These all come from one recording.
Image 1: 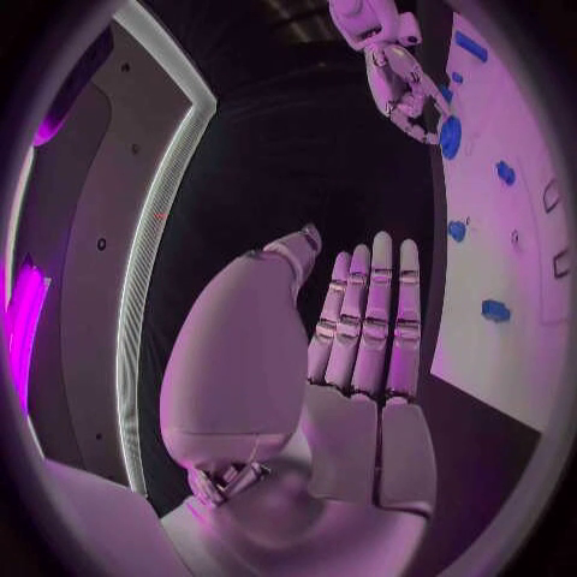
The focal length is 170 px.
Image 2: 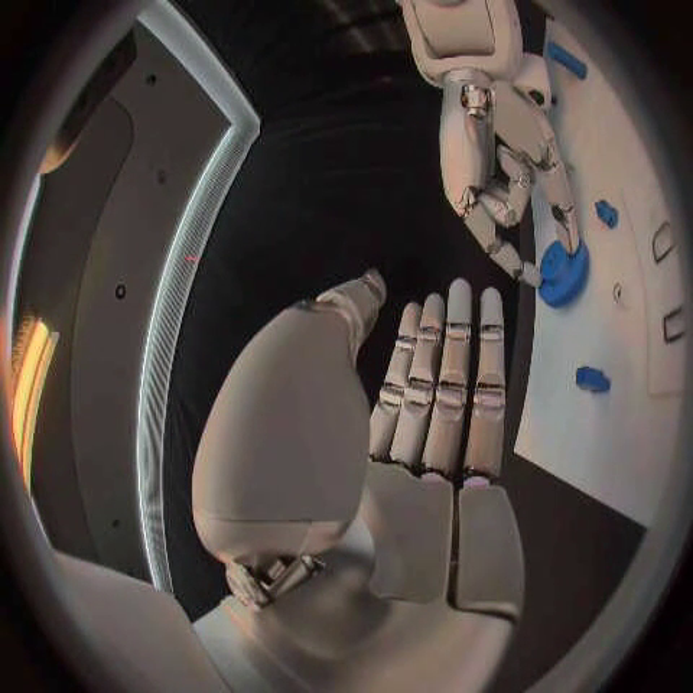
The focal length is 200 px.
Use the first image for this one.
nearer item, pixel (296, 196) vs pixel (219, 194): pixel (296, 196)
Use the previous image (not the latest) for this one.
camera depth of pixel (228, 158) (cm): 82.9
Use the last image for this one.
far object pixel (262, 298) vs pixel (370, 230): pixel (262, 298)
